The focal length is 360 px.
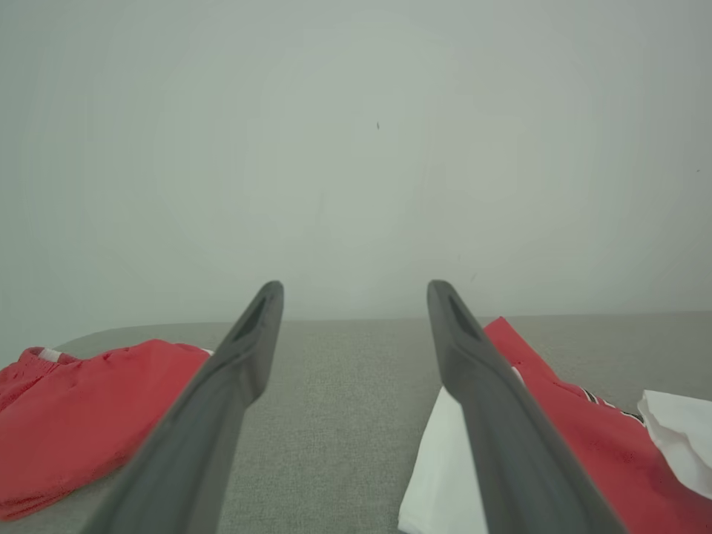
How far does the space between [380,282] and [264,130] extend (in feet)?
0.996

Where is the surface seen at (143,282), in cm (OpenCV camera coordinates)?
(-35.5, 2.7, 59.2)

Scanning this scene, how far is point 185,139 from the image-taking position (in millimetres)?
533

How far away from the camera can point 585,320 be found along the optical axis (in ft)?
1.599

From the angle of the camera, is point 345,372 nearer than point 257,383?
No

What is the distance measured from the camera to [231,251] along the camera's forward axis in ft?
1.927

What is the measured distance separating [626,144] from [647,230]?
0.164 meters

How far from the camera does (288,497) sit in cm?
22.8

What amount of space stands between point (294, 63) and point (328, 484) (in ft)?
1.720

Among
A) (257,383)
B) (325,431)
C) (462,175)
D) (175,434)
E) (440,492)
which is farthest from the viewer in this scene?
(462,175)

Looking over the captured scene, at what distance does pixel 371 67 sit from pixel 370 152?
11.7cm

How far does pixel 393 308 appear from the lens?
0.640 metres

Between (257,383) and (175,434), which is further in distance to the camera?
(257,383)

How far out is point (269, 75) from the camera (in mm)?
518

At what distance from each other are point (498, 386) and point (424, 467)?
0.599ft

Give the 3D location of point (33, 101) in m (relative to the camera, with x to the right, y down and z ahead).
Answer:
(-0.465, -0.240, 0.500)

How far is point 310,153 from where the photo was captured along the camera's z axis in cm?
55.3

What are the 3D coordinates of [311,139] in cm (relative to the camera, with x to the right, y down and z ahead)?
(-6.7, -19.2, 54.7)

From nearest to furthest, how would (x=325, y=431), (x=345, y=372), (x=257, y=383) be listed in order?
1. (x=257, y=383)
2. (x=325, y=431)
3. (x=345, y=372)

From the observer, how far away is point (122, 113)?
0.516 meters

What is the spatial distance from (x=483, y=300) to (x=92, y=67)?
27.94 inches

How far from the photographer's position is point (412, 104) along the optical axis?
54.4 cm

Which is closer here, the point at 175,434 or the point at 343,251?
the point at 175,434
